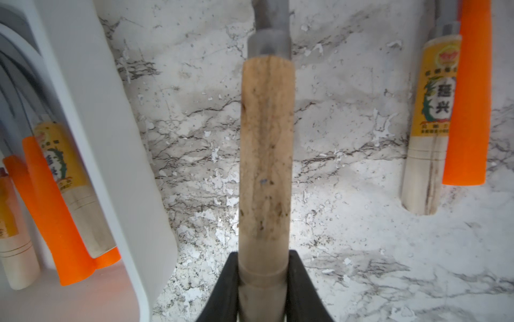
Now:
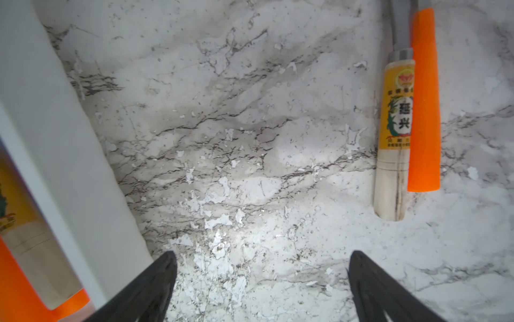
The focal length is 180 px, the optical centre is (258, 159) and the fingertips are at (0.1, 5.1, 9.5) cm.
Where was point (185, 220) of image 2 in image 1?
[209, 196]
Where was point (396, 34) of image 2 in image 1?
[441, 7]
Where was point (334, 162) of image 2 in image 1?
[359, 148]
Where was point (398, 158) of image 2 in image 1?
[433, 146]
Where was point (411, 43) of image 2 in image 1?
[459, 15]
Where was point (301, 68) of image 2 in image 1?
[328, 49]
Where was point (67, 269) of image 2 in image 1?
[107, 226]
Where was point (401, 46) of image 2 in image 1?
[445, 20]
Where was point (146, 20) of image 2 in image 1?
[182, 9]
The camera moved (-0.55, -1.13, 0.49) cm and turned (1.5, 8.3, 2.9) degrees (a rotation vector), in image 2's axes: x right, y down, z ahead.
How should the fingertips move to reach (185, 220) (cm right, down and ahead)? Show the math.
Same point in image 1: (209, 196)
Lens distortion: small, but non-square pixels can throw off triangulation
Depth ≈ 17.7 cm
Right of the camera ≈ -7.1 cm
Down from the camera ≈ 5.5 cm
From the fingertips = (right, down, depth) − fingertips = (-7.1, 5.5, 17.7) − (0.1, 5.1, 9.5) = (-7.2, 0.4, 8.2) cm
Between the fingers? no
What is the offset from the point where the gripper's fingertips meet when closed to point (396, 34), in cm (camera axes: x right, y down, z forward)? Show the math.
Same point in image 1: (441, 7)
Lens distortion: small, but non-square pixels can throw off triangulation
Depth ≈ 15.0 cm
Right of the camera ≈ 11.6 cm
Down from the camera ≈ -9.8 cm
From the fingertips = (right, down, depth) − fingertips = (11.6, -9.8, 15.0) − (0.1, 5.1, 9.5) = (11.5, -14.9, 5.5) cm
Between the fingers? no
